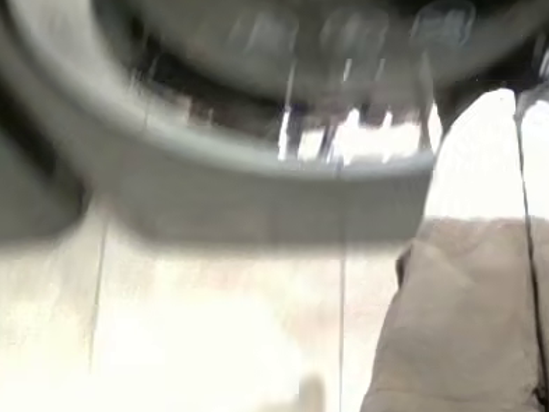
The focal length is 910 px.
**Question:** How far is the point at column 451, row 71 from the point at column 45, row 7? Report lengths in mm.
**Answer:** ~353 millimeters

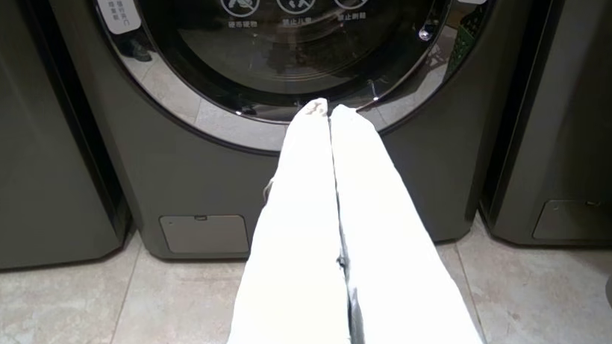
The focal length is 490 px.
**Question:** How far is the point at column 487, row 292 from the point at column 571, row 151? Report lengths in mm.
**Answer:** ~303 millimeters

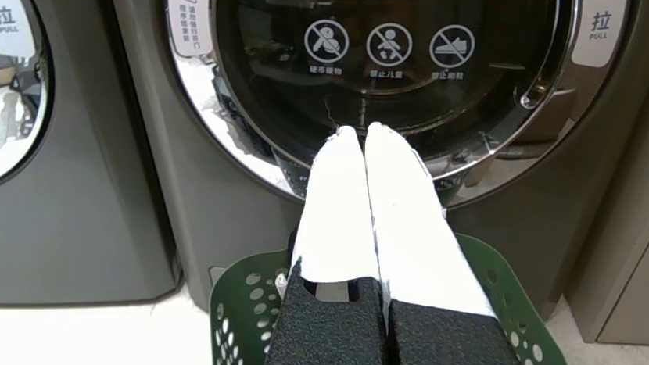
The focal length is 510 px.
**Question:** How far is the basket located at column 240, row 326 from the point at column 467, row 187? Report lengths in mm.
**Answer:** ~364 millimeters

